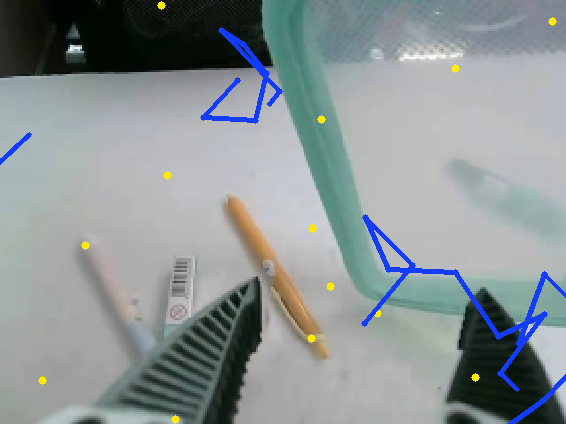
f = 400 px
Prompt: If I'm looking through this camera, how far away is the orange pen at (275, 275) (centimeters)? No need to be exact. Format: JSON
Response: {"answer_cm": 26}

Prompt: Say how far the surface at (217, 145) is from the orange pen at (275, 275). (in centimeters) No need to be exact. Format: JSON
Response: {"answer_cm": 13}

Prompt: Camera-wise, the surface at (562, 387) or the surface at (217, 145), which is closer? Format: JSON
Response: {"answer": "surface at (562, 387)"}

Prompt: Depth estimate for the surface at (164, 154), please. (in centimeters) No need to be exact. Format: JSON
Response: {"answer_cm": 33}

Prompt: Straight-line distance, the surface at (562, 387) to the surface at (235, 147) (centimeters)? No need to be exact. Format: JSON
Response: {"answer_cm": 28}

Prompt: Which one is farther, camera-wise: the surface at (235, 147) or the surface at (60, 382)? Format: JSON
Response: {"answer": "surface at (235, 147)"}

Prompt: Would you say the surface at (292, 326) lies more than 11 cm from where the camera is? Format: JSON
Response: {"answer": true}

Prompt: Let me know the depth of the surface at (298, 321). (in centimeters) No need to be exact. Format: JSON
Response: {"answer_cm": 25}

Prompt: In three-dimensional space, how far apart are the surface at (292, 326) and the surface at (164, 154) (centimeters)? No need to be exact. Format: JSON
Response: {"answer_cm": 18}

